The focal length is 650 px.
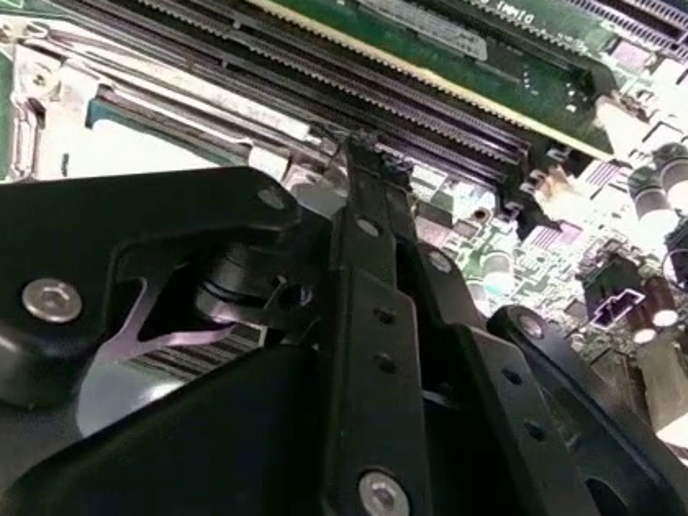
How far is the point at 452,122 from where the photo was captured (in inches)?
5.75

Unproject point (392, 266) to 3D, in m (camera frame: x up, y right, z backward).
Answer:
(-0.001, 0.008, -0.113)

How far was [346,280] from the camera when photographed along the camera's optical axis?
0.317 ft

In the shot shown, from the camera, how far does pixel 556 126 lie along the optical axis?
0.113 metres

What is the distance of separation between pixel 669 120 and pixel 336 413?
0.113m

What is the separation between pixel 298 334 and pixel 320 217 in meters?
0.031

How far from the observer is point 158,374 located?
0.232 metres

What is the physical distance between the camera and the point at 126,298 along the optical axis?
9.4 cm

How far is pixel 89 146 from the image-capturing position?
162 millimetres

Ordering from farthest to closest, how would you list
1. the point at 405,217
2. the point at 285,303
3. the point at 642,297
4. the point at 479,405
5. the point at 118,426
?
the point at 642,297 > the point at 405,217 > the point at 285,303 > the point at 479,405 > the point at 118,426

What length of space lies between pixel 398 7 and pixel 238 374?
75mm

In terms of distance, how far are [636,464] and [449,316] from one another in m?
0.034

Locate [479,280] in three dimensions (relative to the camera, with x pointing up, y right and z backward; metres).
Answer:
(-0.006, 0.037, -0.184)

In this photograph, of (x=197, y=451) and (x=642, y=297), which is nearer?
(x=197, y=451)

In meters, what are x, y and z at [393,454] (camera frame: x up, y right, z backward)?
(-0.021, 0.005, -0.069)

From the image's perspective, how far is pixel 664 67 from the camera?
134 mm

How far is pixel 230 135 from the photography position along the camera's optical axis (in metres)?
0.157

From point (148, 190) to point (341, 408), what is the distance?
4.7 cm

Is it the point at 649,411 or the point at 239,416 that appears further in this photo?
the point at 649,411

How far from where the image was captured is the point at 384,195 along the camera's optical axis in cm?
13.8

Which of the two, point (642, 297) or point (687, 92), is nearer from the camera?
point (687, 92)

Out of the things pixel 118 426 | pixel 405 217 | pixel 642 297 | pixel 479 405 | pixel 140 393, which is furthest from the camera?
pixel 140 393

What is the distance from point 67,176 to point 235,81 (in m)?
0.060
